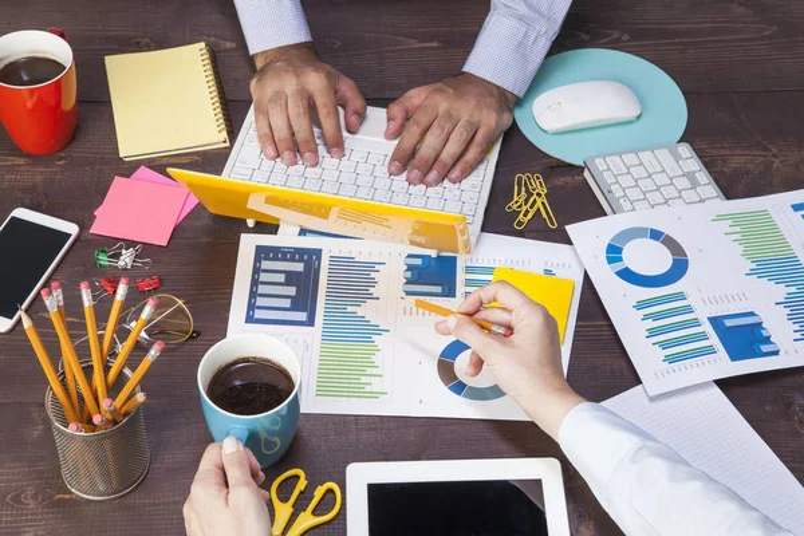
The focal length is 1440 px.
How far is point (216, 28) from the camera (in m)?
1.482
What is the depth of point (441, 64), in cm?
146.2
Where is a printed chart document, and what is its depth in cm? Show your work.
Location: (378, 323)
Endpoints: (233, 307), (571, 337)
Span in pixels = sqrt((571 - 233)**2 + (337 - 307)**2) = 339 px
Actual span ~ 29.3 cm
Depth = focal length * actual span / span in pixels = 1440 * 29.3 / 339 = 124.5 cm
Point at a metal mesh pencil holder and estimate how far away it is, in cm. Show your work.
Location: (101, 449)
Endpoints: (62, 371), (118, 496)
Span in pixels = sqrt((118 - 62)**2 + (496 - 371)**2) = 137 px
Actual span ~ 10.5 cm
Depth = focal length * actual span / span in pixels = 1440 * 10.5 / 137 = 110.4 cm
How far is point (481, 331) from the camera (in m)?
1.159
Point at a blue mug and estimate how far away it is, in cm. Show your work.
Location: (260, 425)
Endpoints: (237, 335), (270, 464)
Span in pixels = sqrt((270 - 237)**2 + (464 - 335)**2) = 133 px
Actual span ~ 10.3 cm
Depth = focal length * actual span / span in pixels = 1440 * 10.3 / 133 = 111.5 cm
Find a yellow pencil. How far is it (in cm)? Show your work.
Location: (64, 362)
Endpoints: (56, 282), (77, 410)
Span in pixels = sqrt((77 - 56)**2 + (410 - 282)**2) = 130 px
Actual span ~ 9.8 cm
Depth = focal length * actual span / span in pixels = 1440 * 9.8 / 130 = 108.6 cm
